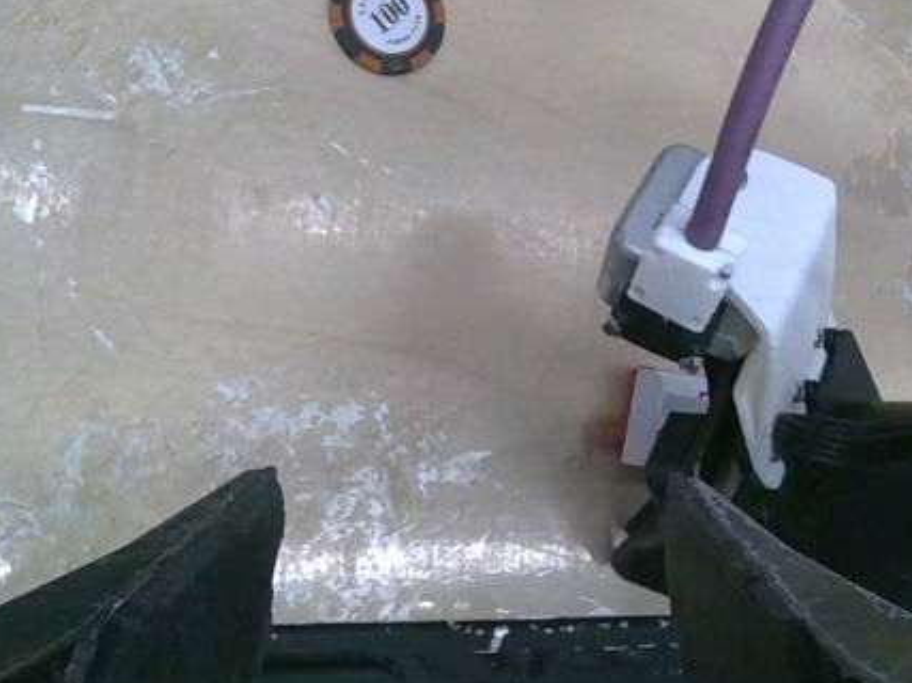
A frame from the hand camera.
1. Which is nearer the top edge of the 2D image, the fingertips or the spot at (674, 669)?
the fingertips
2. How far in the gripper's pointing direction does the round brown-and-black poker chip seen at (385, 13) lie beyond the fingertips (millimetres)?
roughly 209 mm
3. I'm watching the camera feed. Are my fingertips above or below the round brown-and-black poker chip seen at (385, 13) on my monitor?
below
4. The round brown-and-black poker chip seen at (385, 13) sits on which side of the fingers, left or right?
left
